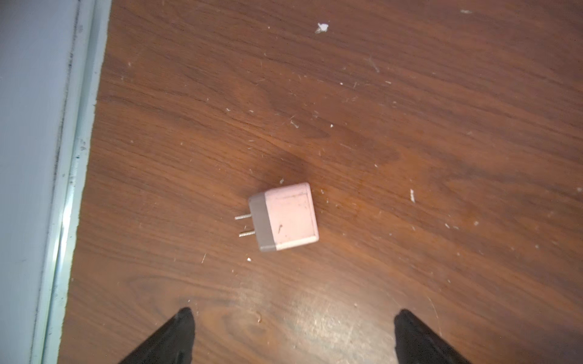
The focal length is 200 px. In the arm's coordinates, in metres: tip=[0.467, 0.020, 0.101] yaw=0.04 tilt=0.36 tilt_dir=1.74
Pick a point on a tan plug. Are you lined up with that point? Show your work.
Tan plug: at (286, 217)
Going straight down, the gripper lands at: (296, 244)
Error right in the image: about -0.006 m
Error up in the image: about 0.027 m
Image right, in the arm's axes = (cos(yaw), sin(yaw)) = (cos(0.04), sin(0.04)) = (0.999, 0.040)
Image up, in the arm's axes = (-sin(yaw), cos(yaw)) = (-0.040, 0.999)
Move = error right * image right + error up * image up = -0.006 * (0.999, 0.040) + 0.027 * (-0.040, 0.999) = (-0.007, 0.027) m
Target = tip + move = (0.467, 0.020) + (-0.007, 0.027) = (0.460, 0.047) m
Distance to move = sqrt((-0.007)^2 + 0.027^2) = 0.028 m
Lined up (within 0.02 m)? 0.028 >= 0.02, so no
